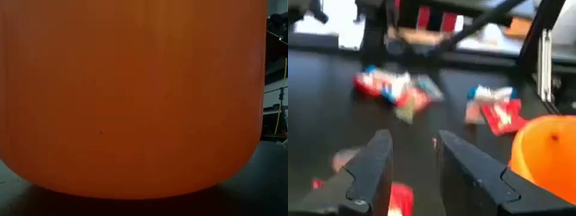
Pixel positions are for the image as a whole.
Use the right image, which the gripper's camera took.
Q1. At what distance from the camera does pixel (x=546, y=103) appear?
A1. 642 mm.

Q2. Looking at this photo, what's the depth of the red candy @ (x=398, y=210)?
A2. 352 mm.

Q3. Not the pixel distance, the real one: how far is the red candy @ (x=398, y=210) from pixel (x=343, y=137)?
A3. 147 mm.

Q4. Is it more than 300 mm from the camera to pixel (x=373, y=73)? Return a boolean.
A4. True

Q5. Estimate depth: pixel (x=436, y=70).
A5. 661 mm.

Q6. Seen from the camera, which is farther off, pixel (x=343, y=137) or pixel (x=362, y=191)?
A6. Pixel (x=343, y=137).

Q7. From the camera, how far is pixel (x=565, y=65)?
A7. 771 mm.

